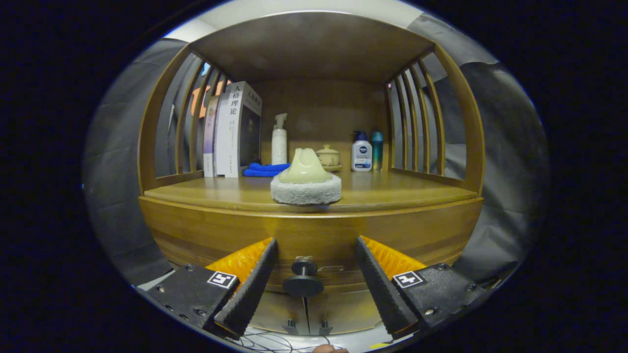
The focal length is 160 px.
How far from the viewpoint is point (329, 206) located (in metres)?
0.139

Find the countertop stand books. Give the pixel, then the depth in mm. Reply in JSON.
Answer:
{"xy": [233, 130], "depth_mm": 298}

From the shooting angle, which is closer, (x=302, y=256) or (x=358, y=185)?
(x=302, y=256)

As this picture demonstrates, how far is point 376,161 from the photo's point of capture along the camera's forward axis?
1.530 feet

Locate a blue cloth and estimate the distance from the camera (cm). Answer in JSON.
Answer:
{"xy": [265, 169], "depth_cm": 33.0}

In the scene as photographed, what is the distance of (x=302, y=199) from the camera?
0.136 metres

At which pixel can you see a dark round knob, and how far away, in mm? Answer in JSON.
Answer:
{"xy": [303, 279], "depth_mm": 103}

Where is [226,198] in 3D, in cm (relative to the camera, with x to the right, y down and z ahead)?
(-9.9, 2.5, 14.8)

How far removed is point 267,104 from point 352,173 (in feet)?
1.185

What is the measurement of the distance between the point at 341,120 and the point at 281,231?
432mm

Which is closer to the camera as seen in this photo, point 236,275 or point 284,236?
point 236,275

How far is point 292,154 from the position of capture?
469 millimetres

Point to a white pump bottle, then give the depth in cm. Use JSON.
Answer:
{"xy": [279, 139], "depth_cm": 41.6}

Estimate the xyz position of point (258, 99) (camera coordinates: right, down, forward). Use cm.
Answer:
(-17.9, -27.3, 39.3)

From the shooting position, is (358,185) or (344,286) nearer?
(344,286)

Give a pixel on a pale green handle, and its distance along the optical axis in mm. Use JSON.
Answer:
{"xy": [306, 179], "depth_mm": 139}

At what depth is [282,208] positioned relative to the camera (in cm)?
13.6

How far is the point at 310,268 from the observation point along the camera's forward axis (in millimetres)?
128

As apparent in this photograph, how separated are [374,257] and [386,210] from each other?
0.190 ft

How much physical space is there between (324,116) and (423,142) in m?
0.302

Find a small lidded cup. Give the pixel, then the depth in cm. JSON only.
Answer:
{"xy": [328, 157], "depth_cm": 39.8}

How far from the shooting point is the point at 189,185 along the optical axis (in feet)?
0.696

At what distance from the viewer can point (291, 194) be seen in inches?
5.34
